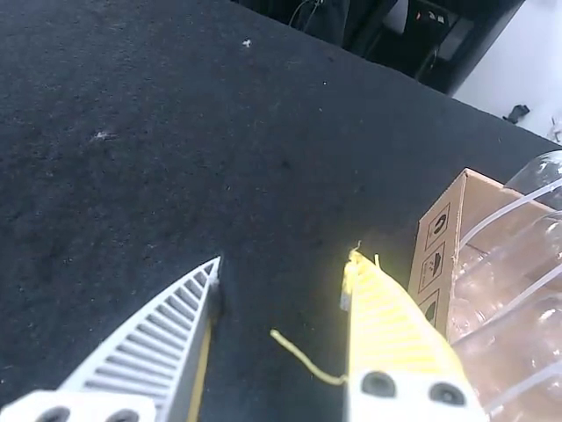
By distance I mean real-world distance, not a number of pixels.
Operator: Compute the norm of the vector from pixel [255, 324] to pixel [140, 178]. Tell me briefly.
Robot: Roughly 4.2 inches in a straight line.
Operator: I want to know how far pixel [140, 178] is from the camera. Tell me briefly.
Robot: About 9.2 inches from the camera.
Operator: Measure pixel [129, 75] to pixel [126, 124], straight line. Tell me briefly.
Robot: Close to 2.0 inches.
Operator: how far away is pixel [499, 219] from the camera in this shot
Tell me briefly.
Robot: 8.6 inches or so.
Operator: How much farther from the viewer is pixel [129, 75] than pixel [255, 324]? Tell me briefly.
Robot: About 3.2 inches further away.
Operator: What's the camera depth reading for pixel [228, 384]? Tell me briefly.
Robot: 7.1 inches or so.
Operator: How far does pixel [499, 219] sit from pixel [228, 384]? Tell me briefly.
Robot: Straight line: 6.5 inches.
